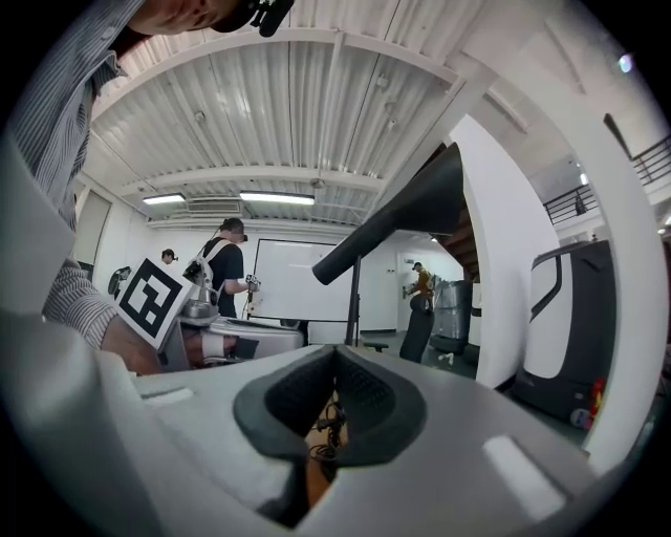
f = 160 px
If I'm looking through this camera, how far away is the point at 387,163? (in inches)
76.9 in
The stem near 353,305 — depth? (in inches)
9.5 in
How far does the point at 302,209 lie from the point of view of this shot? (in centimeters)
327.1 cm
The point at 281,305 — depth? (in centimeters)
161.2 cm
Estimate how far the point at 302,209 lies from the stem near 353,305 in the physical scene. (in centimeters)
339.3 cm
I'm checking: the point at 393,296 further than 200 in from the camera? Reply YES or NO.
NO
